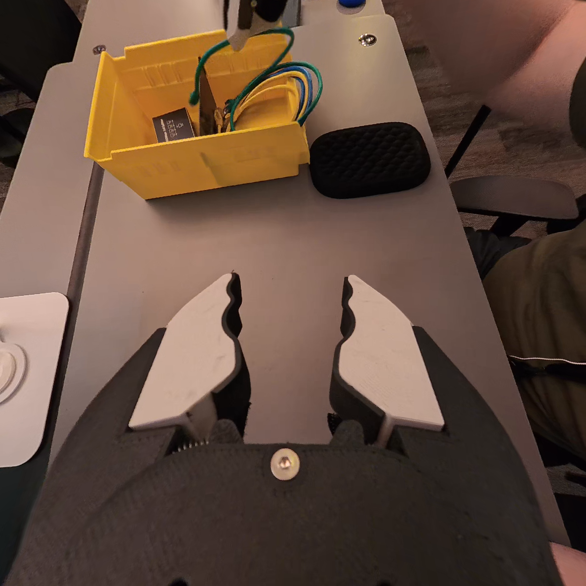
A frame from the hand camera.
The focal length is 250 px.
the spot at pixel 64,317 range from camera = 35.8 centimetres
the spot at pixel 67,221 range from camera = 41.5 centimetres
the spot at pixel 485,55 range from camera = 27.1 centimetres
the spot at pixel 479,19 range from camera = 24.9 centimetres
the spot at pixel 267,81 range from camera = 41.7 centimetres
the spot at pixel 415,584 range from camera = 3.7 centimetres
